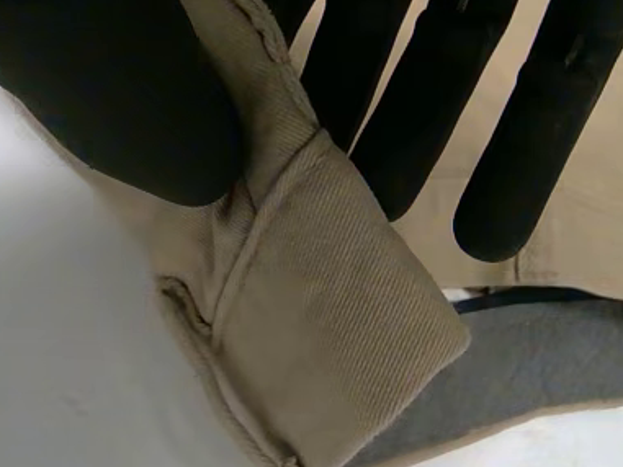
(1) Would point column 452, row 366 be more than 540mm from the camera in this shot?
Solution: No
(2) point column 561, row 392 vs point column 179, row 394, which is further away
Solution: Point column 561, row 392
(3) I want to know how far point column 594, row 296 is from the camera. I need it in millimeters.
Solution: 272mm
(4) What distance is there between point column 452, row 366 and point column 169, row 436? I need it in millimeters.
Solution: 103mm
(5) Which is more close to camera, point column 581, row 262 or point column 169, row 436?
Solution: Point column 169, row 436
